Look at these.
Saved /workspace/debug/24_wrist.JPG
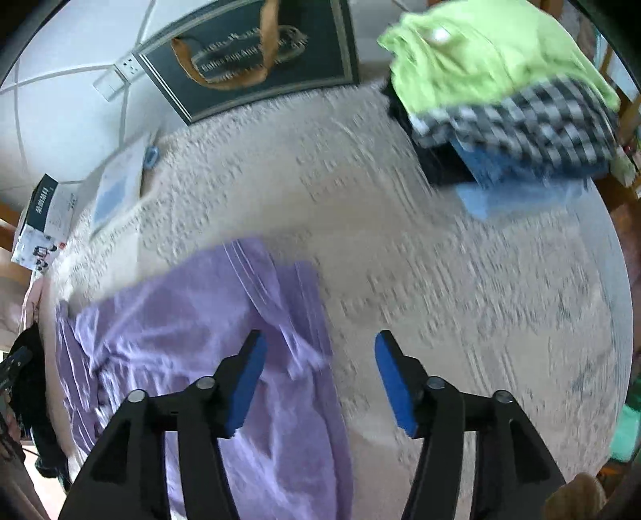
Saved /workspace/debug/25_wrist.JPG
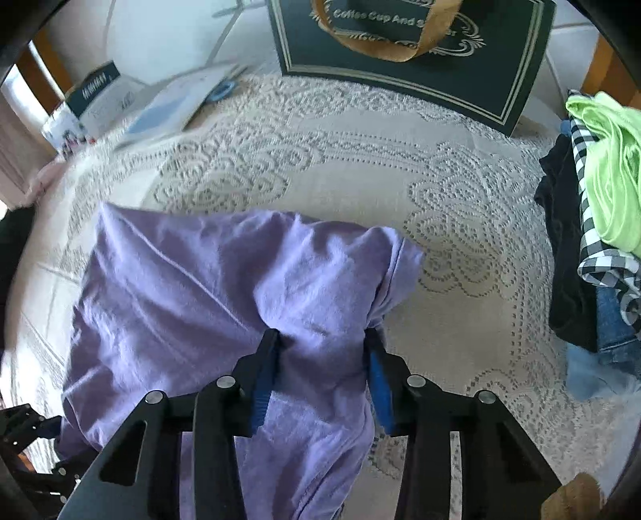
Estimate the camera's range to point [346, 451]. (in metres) 0.096 m.
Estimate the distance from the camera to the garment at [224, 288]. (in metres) 0.129 m.
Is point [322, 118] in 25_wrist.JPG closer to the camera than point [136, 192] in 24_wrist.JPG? Yes.
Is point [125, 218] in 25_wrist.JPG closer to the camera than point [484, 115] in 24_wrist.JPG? No.
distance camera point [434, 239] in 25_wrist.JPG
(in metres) 0.143 m.
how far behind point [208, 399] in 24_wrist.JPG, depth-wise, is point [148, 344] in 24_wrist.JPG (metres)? 0.150 m.
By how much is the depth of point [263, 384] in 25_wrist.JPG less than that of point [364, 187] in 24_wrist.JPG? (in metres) 0.136 m.
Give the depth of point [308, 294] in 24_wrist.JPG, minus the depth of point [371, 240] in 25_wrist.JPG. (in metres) 0.076 m.
